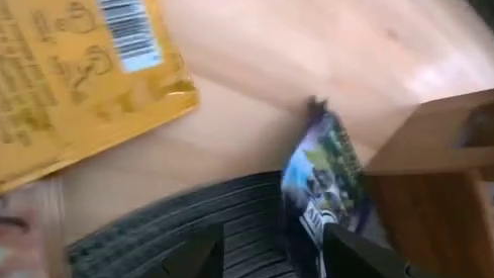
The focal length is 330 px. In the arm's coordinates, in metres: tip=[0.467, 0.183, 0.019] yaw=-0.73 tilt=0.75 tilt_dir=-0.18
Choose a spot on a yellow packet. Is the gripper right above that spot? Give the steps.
Yellow packet: at (55, 74)
Where the gripper would land: (275, 239)
Error right in the picture: about -0.064 m
Error up in the picture: about 0.046 m
Picture right, in the arm's axes = (cos(yaw), sin(yaw)) = (cos(-0.73), sin(-0.73)) = (0.745, -0.667)
Picture up, in the arm's axes = (-sin(yaw), cos(yaw)) = (0.667, 0.745)
Move = error right * picture right + error up * picture up = -0.064 * (0.745, -0.667) + 0.046 * (0.667, 0.745) = (-0.017, 0.077) m
Target = tip + move = (0.467, 0.183) + (-0.017, 0.077) = (0.450, 0.260) m
Length of the move = sqrt((-0.017)^2 + 0.077^2) = 0.079 m
Lined up (within 0.02 m)? 0.079 >= 0.02, so no
